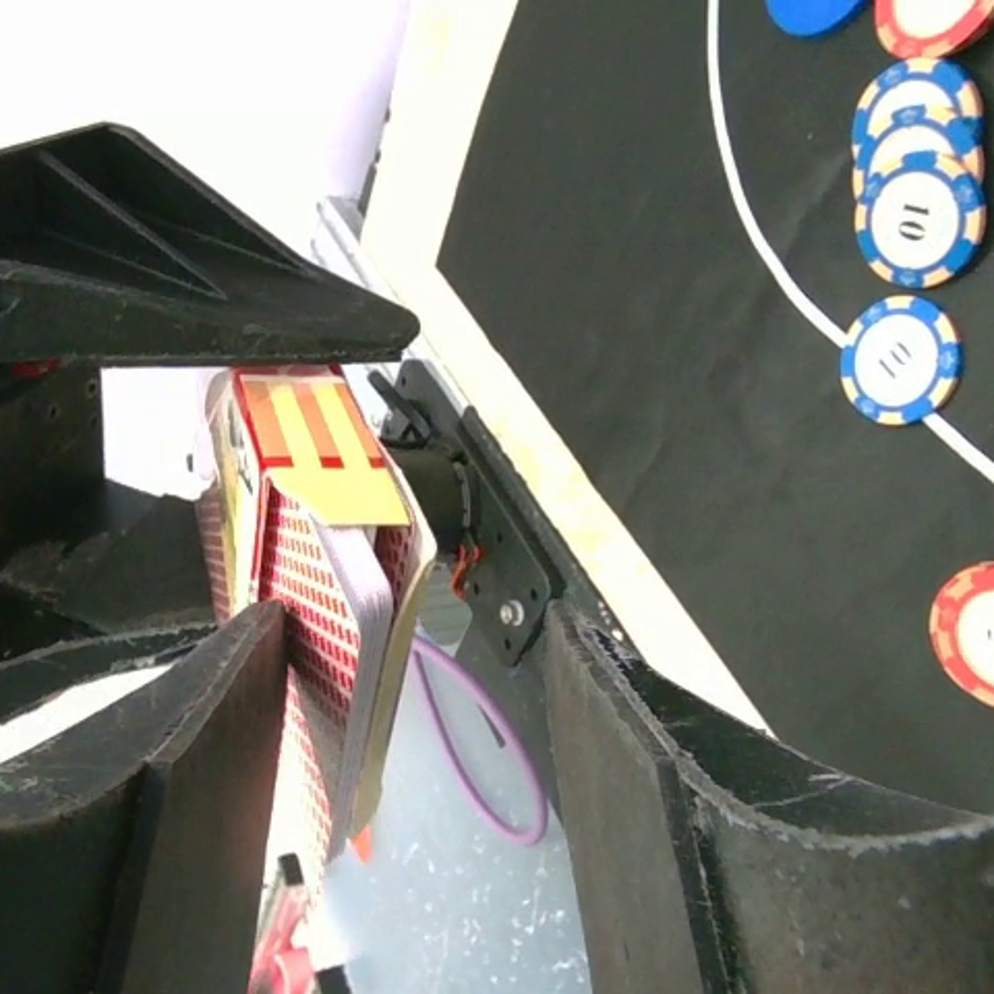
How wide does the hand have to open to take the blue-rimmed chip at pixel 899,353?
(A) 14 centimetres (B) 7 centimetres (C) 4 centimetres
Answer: C
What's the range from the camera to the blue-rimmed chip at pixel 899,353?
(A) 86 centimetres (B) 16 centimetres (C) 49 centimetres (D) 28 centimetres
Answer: D
